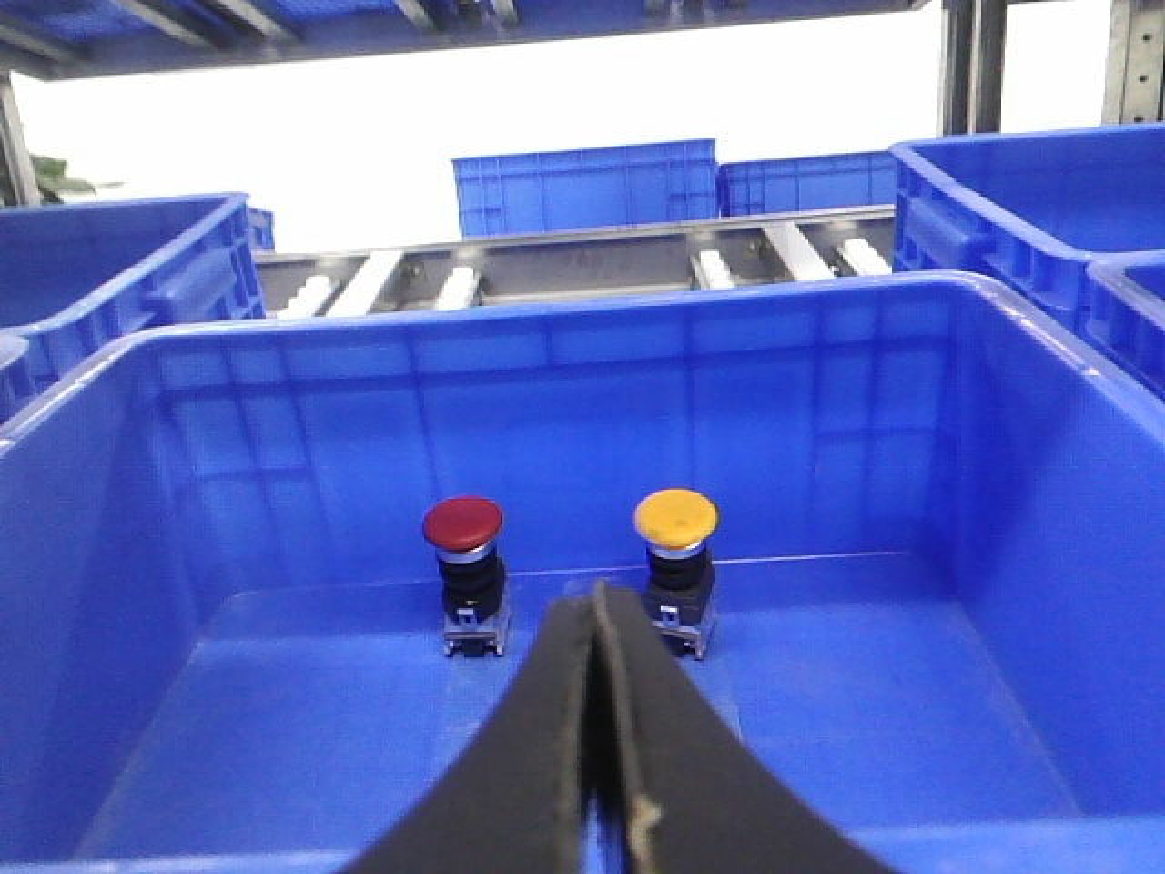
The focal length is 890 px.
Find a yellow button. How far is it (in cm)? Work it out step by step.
Position in the image: (674, 518)
Edge pixels: (636, 518), (716, 518)
Span in pixels = 716 - 636 = 80 px
Actual span ≈ 3.7 cm
Depth = focal length * actual span / span in pixels = 890 * 3.7 / 80 = 41.2 cm
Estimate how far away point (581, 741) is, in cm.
8.2
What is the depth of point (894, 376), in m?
0.458
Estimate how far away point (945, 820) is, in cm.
36.0
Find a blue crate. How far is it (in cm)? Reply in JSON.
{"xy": [863, 177], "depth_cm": 182.6}
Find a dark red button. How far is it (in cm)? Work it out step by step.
Position in the image: (463, 523)
Edge pixels: (425, 524), (501, 524)
Span in pixels = 501 - 425 = 76 px
Actual span ≈ 3.7 cm
Depth = focal length * actual span / span in pixels = 890 * 3.7 / 76 = 43.3 cm
